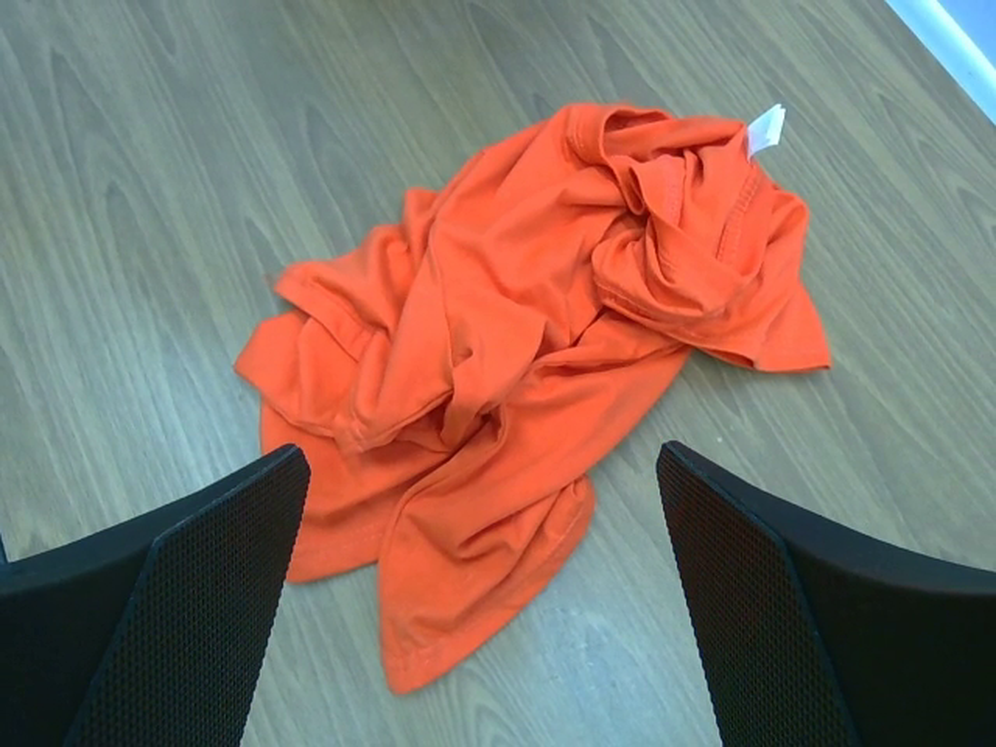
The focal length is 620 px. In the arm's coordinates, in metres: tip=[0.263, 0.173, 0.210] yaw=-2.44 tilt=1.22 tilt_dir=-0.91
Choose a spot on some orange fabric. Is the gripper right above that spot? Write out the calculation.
Orange fabric: at (458, 364)
Where the gripper would land: (460, 531)
Gap right in the picture ~ -0.003 m
Gap up in the picture ~ 0.072 m
Picture right, in the arm's axes = (cos(yaw), sin(yaw)) = (cos(-2.44), sin(-2.44)) = (-0.764, -0.645)
Picture up, in the arm's axes = (-sin(yaw), cos(yaw)) = (0.645, -0.764)
Move = gap right * picture right + gap up * picture up = -0.003 * (-0.764, -0.645) + 0.072 * (0.645, -0.764) = (0.049, -0.053) m
Goal = tip + move = (0.263, 0.173) + (0.049, -0.053) = (0.312, 0.120) m
Distance to move = sqrt(0.049**2 + (-0.053)**2) = 0.072 m
Lined up (within 0.02 m)? 0.072 >= 0.02, so no
